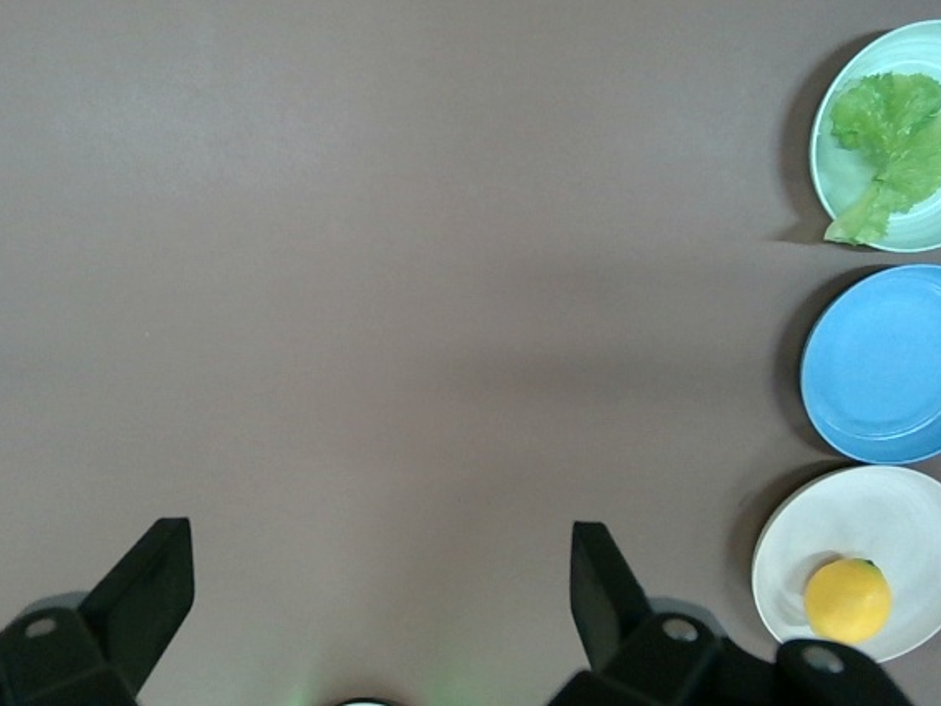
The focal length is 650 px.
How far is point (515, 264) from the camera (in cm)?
60.5
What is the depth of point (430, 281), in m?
0.606
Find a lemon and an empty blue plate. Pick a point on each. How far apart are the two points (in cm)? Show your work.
Lemon: pixel (848, 600), depth ≈ 62.9 cm
Empty blue plate: pixel (882, 366), depth ≈ 62.4 cm
Offset in the image plane ≈ 23.3 cm
Depth offset = 62.9 − 62.4 = 0.5 cm
Total distance = √(offset in the image plane² + depth offset²) = √(23.3² + 0.5²) = 23.3 cm
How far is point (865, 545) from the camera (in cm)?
66.3
